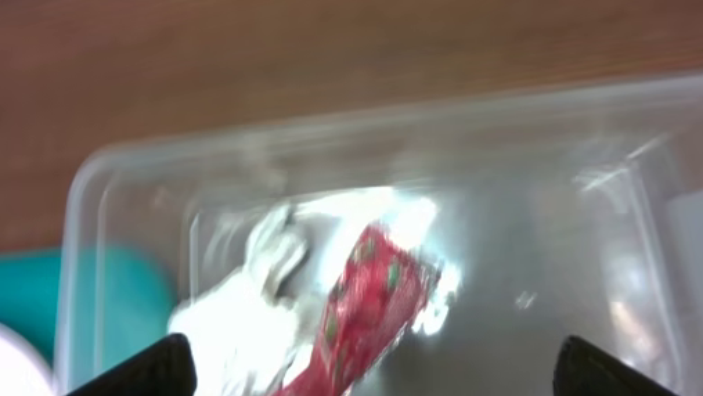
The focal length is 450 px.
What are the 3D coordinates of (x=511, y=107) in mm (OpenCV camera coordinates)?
(73, -42, 202)

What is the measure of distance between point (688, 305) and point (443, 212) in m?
0.15

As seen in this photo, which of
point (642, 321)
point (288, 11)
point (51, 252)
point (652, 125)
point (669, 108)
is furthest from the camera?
point (288, 11)

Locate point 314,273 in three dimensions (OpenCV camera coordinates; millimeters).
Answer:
(-23, 49, 293)

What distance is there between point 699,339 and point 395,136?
211 mm

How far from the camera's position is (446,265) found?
0.29 metres

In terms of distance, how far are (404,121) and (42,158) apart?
0.28 m

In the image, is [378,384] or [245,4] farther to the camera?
[245,4]

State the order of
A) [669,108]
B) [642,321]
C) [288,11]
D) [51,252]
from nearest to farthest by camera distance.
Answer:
[669,108], [642,321], [51,252], [288,11]

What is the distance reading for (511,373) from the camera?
27.0 centimetres

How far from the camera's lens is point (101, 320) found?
0.688 ft

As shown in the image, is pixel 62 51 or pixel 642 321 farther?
pixel 62 51

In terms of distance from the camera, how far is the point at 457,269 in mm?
285

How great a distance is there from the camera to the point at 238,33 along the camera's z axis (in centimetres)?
34.1

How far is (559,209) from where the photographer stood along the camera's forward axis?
28.7cm

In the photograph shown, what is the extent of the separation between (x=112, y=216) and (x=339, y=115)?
158 millimetres

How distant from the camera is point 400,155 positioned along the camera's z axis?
0.29 metres

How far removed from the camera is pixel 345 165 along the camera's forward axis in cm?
29.2

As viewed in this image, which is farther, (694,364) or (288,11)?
(288,11)

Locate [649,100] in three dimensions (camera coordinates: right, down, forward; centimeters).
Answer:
(13.7, -4.5, 19.9)

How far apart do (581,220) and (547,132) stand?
62 mm

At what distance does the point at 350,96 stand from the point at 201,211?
5.10 inches

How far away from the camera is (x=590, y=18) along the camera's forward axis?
31.9 centimetres
